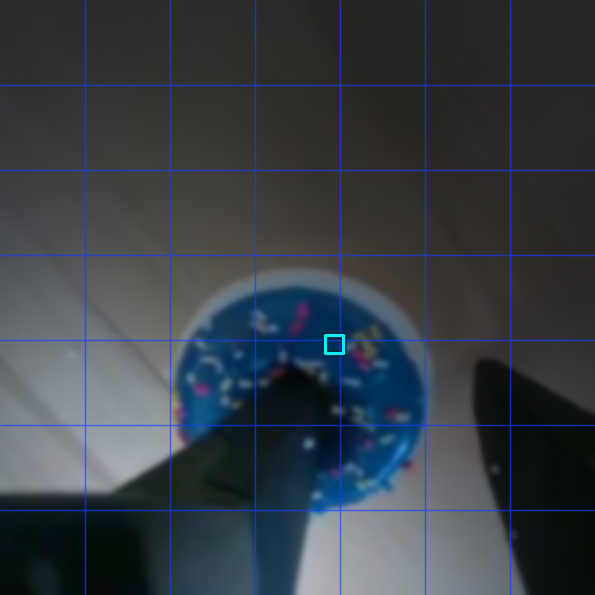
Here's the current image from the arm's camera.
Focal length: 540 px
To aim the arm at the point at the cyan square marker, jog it 1.4 centimeters left and 2.0 centimeters up.
